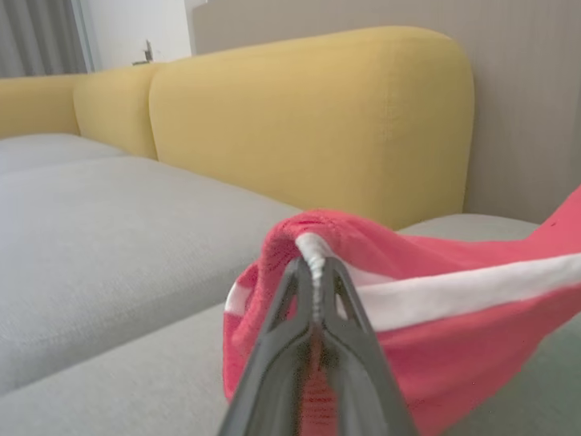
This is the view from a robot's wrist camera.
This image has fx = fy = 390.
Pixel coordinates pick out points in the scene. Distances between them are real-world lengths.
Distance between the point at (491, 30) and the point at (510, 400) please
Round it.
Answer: Roughly 77 centimeters in a straight line.
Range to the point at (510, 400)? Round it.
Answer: Depth: 25 centimeters.
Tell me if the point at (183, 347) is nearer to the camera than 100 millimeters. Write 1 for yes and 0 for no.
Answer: 0
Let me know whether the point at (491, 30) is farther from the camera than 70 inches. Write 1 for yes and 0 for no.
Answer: 0
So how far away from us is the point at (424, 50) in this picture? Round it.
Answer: Its depth is about 69 centimeters.
